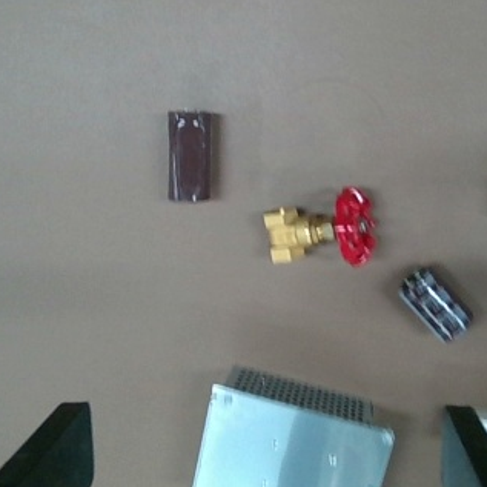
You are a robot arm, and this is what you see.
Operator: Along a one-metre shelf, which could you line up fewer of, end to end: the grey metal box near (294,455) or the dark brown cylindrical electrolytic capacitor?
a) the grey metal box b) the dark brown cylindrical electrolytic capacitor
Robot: a)
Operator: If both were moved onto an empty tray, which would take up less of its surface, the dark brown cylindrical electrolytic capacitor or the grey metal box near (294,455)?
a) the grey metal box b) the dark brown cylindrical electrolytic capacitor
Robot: b)
